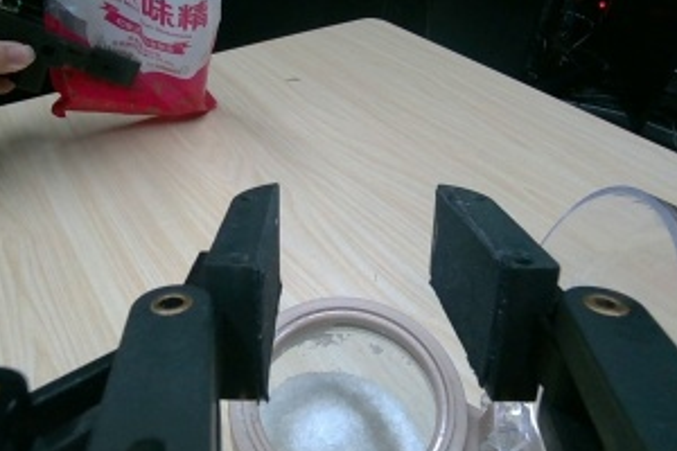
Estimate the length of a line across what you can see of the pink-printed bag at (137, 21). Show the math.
Physical size ≈ 12.7 cm
Edge pixels: (46, 21), (217, 21)
Apparent size = 217 - 46 = 171 px
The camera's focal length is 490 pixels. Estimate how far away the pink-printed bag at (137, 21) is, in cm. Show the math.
Distance from the camera = focal length * physical size / apparent size = 490 * 12.7 / 171 = 36.4 cm
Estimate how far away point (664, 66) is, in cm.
141.2
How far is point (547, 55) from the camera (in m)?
1.778
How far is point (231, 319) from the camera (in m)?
0.074
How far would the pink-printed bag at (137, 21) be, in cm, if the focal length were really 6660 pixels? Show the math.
Distance from the camera = focal length * physical size / apparent size = 6660 * 12.7 / 171 = 494.6 cm
